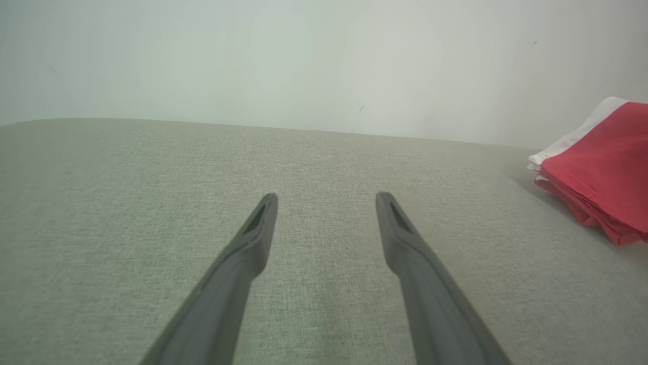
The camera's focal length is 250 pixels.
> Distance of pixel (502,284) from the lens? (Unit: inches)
~7.3 inches
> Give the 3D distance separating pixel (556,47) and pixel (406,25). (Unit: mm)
~401 millimetres
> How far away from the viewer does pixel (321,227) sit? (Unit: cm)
~20.2 centimetres
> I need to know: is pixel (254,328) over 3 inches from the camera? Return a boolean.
True
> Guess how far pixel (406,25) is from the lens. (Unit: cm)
~47.2 centimetres
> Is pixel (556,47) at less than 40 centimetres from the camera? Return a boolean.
False
